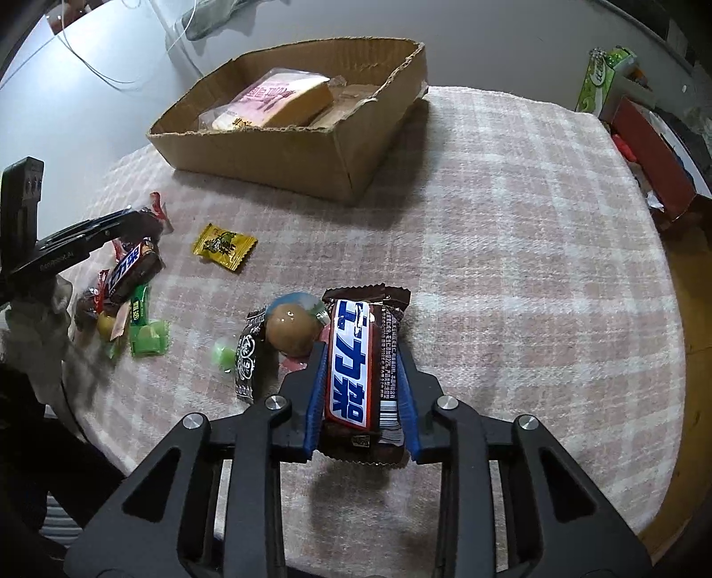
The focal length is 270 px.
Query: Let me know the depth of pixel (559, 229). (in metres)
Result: 0.143 metres
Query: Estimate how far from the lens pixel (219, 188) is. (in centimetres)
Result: 21.6 centimetres
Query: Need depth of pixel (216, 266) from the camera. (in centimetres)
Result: 17.8 centimetres
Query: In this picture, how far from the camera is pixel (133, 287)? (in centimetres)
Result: 18.1 centimetres
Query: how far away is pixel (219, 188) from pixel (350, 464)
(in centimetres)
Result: 23.6 centimetres
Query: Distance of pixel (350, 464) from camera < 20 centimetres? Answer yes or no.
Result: yes
